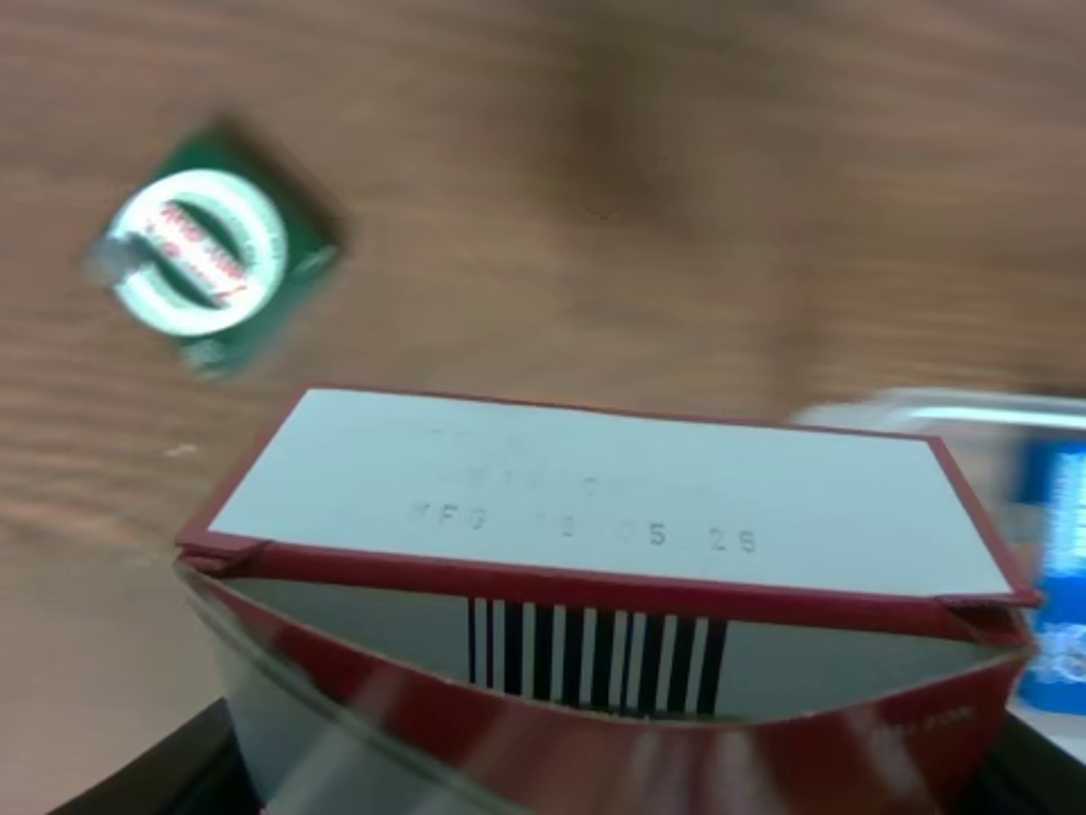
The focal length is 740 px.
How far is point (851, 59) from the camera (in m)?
0.284
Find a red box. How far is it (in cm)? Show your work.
Location: (559, 610)
Edges: (193, 599), (1032, 604)
Apparent size = sqrt((1032 - 193)^2 + (604 - 599)^2) = 839 px
True size ≈ 6.7 cm
Distance from the camera = focal length * true size / apparent size = 740 * 6.7 / 839 = 5.9 cm
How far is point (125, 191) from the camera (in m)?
0.281
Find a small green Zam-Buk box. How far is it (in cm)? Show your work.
Location: (218, 247)
Edges: (147, 324), (287, 177)
Apparent size = sqrt((287 - 147)^2 + (324 - 177)^2) = 203 px
True size ≈ 7.6 cm
Distance from the camera = focal length * true size / apparent size = 740 * 7.6 / 203 = 27.7 cm
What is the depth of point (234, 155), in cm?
28.1
